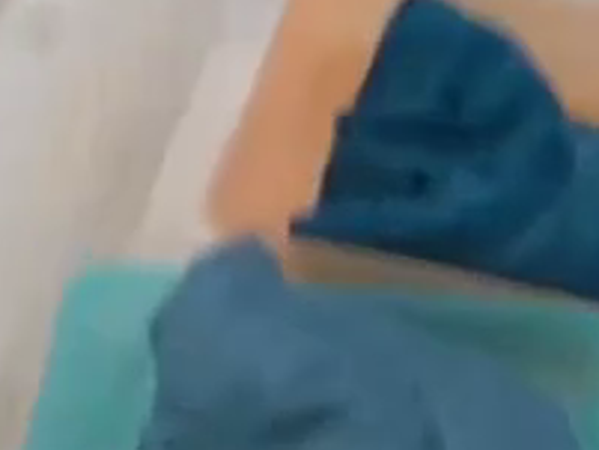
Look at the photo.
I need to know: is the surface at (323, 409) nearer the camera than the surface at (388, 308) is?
yes
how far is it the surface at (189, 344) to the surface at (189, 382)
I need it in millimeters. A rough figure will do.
around 16 millimeters
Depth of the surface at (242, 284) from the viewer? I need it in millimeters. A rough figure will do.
around 397 millimeters
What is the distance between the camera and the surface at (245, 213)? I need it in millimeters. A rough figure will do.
around 499 millimeters
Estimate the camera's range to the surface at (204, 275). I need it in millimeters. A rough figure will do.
around 400 millimeters
